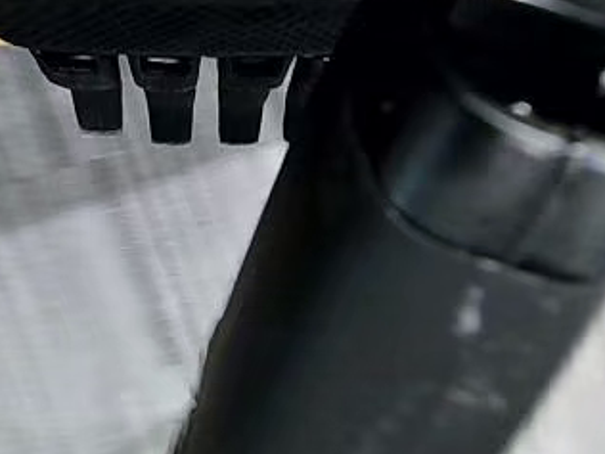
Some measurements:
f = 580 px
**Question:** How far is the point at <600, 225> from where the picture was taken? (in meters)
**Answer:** 0.050 m

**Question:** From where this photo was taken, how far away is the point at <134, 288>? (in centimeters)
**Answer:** 73.4 cm

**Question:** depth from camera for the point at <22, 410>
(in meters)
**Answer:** 0.630 m

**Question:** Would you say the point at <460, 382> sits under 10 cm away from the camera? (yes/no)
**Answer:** yes

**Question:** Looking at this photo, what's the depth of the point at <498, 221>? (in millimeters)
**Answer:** 50 mm

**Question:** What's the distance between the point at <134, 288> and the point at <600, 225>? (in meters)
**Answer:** 0.729 m

